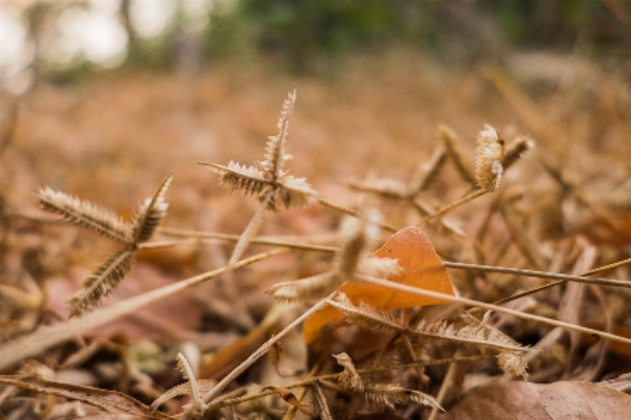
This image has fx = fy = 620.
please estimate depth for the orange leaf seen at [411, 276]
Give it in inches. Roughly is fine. Approximately 4 in.
